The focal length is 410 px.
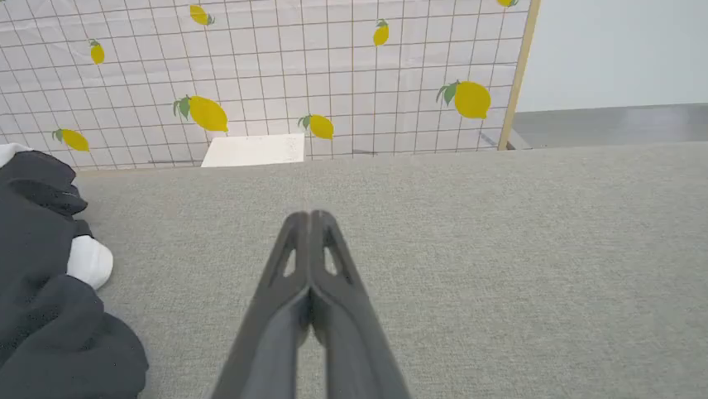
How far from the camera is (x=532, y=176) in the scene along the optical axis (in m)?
0.40

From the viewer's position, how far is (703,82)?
1199 mm

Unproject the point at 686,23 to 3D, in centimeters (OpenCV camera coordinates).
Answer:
(82.4, -43.9, 109.3)

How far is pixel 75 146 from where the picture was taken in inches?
35.42

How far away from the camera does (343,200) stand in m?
0.36

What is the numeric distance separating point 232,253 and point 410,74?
69.4 cm

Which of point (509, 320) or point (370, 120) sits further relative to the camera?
point (370, 120)

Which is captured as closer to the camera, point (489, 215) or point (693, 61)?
point (489, 215)

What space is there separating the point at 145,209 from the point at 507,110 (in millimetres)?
831

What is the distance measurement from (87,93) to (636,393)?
1.01 meters

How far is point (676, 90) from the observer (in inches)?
47.42

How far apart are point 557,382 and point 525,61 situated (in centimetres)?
81.1

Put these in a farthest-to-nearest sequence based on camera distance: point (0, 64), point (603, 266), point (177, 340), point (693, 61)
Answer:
1. point (693, 61)
2. point (0, 64)
3. point (603, 266)
4. point (177, 340)

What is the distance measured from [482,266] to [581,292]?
0.199ft

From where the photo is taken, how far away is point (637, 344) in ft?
0.82

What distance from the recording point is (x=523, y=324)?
0.844 feet

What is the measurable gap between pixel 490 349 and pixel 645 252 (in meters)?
0.15

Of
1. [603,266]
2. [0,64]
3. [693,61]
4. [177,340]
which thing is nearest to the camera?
[177,340]

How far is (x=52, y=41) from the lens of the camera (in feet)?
2.47

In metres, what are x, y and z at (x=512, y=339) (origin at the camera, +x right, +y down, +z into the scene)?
(0.090, 0.081, 0.249)

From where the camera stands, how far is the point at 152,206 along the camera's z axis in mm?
358

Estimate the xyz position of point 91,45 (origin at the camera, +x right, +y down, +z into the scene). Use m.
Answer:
(-0.546, -0.323, 0.769)

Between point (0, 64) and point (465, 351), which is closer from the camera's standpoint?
point (465, 351)
